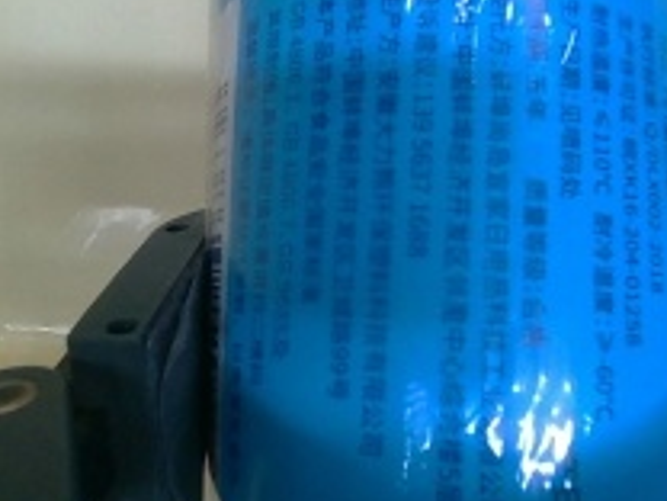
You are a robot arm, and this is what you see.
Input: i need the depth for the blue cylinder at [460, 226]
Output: 63 millimetres
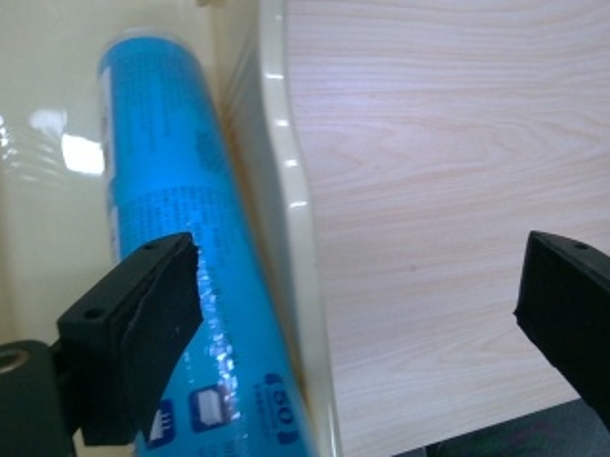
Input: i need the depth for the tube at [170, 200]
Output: 162 millimetres
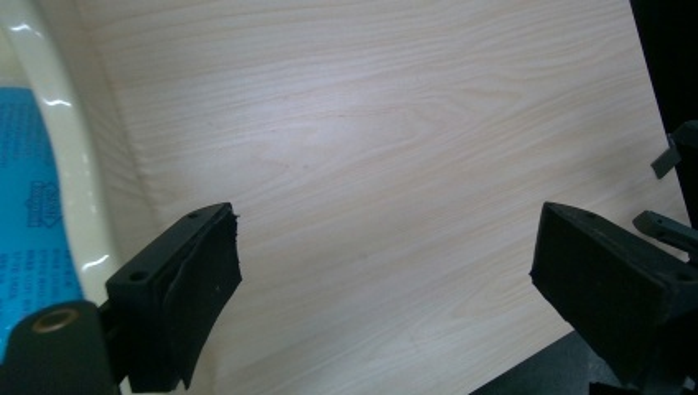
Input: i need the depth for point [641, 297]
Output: 66 millimetres
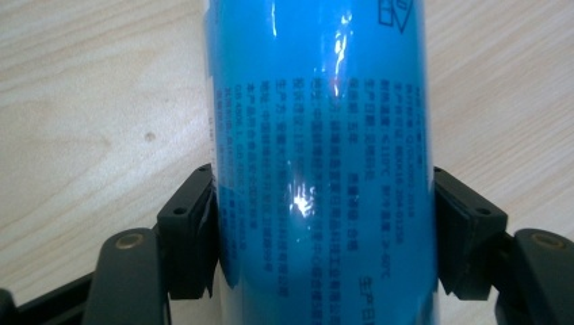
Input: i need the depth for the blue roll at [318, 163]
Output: 48 millimetres
